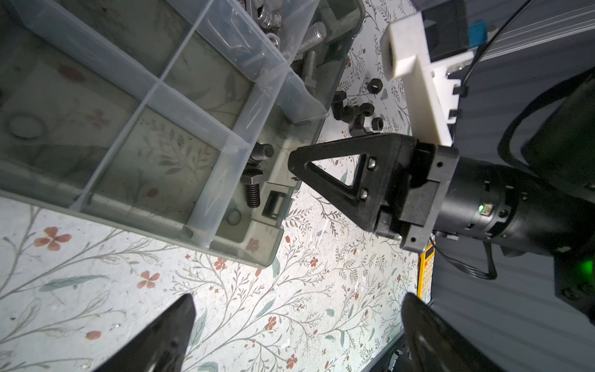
(1) If the screw at [253, 177] and the black nut at [375, 86] exchange spots in this image, where does the screw at [253, 177] sit relative to the black nut at [375, 86], left or right?
[a] left
[b] right
Solution: b
(2) To slide the screw at [253, 177] toward the black nut at [375, 86], which way do I push it, left or right, from the camera's view?
[a] right
[b] left
Solution: a
